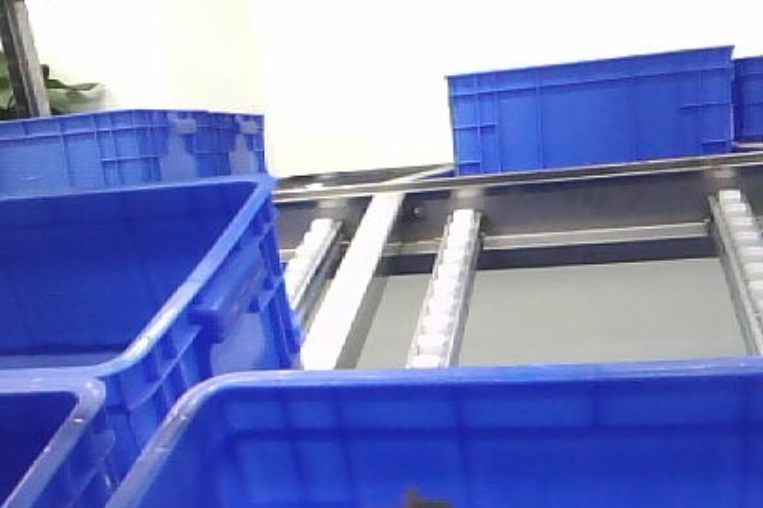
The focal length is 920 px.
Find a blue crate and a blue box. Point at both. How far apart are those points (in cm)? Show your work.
Blue crate: pixel (101, 150), depth ≈ 154.8 cm
Blue box: pixel (654, 106), depth ≈ 134.6 cm
Offset in the image plane ≈ 86.7 cm
Depth offset = 154.8 − 134.6 = 20.2 cm
Straight-line distance = √(offset in the image plane² + depth offset²) = √(86.7² + 20.2²) = 89.0 cm
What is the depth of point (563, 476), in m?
0.47
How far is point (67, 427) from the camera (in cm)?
46.7
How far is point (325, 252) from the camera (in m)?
1.05
